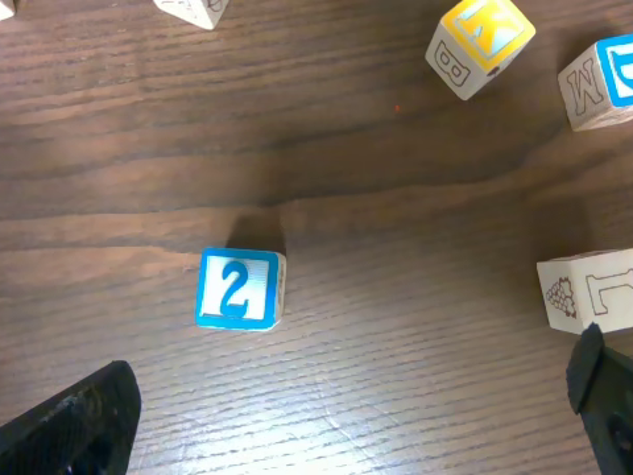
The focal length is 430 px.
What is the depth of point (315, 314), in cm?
19.3
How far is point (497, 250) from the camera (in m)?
0.200
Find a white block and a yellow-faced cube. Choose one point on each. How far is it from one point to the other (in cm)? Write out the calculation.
White block: at (594, 284), depth ≈ 16.9 cm
Yellow-faced cube: at (485, 31), depth ≈ 17.8 cm
Difference across the image ≈ 11.2 cm
Depth difference = 17.8 - 16.9 = 0.9 cm
Distance = √(difference across the image² + depth difference²) = √(11.2² + 0.9²) = 11.2 cm
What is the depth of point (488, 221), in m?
0.201
